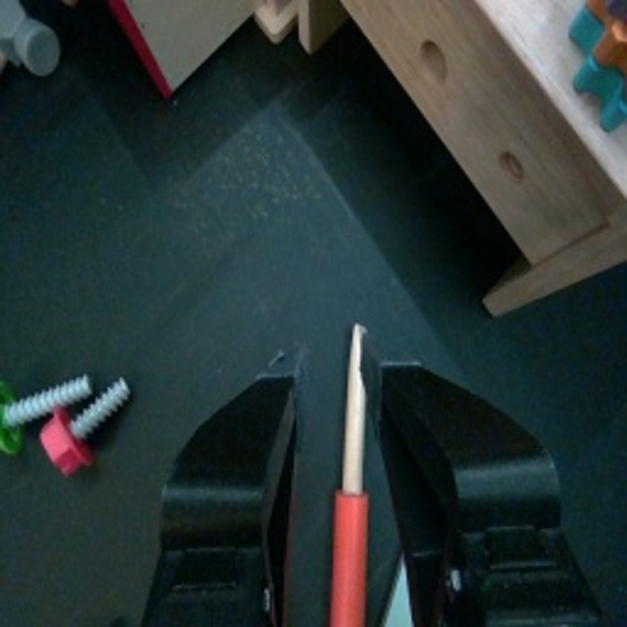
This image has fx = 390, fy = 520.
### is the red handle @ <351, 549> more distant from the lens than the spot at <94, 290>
no

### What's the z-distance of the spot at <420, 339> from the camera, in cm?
It's 24.9 centimetres away.

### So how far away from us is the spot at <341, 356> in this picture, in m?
Around 0.250 metres.

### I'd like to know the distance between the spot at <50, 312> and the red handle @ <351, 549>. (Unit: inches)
It comes to 9.1 inches.

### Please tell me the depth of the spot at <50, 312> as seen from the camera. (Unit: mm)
Somewhere near 261 millimetres.

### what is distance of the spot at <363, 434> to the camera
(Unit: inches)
I'd estimate 9.2 inches.

